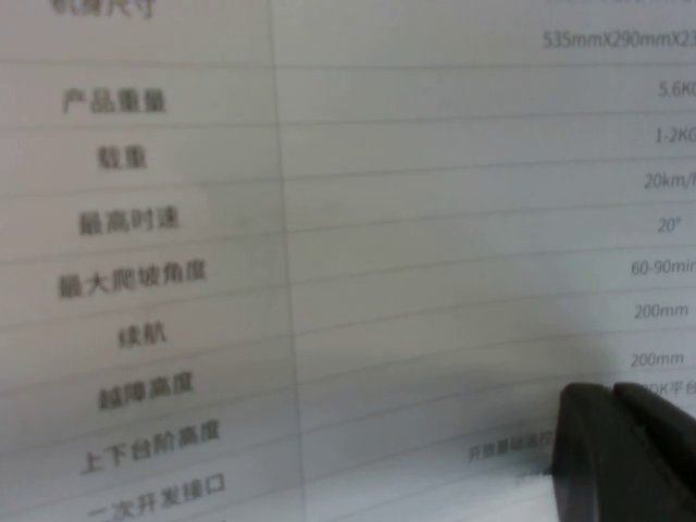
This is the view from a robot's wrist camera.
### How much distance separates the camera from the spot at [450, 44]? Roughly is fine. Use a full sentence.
The spot at [450, 44] is at a depth of 10 centimetres.

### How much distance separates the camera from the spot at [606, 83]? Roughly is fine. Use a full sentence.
The spot at [606, 83] is at a depth of 11 centimetres.

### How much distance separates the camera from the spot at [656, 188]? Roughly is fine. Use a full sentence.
The spot at [656, 188] is at a depth of 11 centimetres.

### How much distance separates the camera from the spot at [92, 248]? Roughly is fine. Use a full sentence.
The spot at [92, 248] is at a depth of 9 centimetres.

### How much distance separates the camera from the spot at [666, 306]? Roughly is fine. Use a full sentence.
The spot at [666, 306] is at a depth of 12 centimetres.

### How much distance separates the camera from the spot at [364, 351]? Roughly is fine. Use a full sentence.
The spot at [364, 351] is at a depth of 10 centimetres.

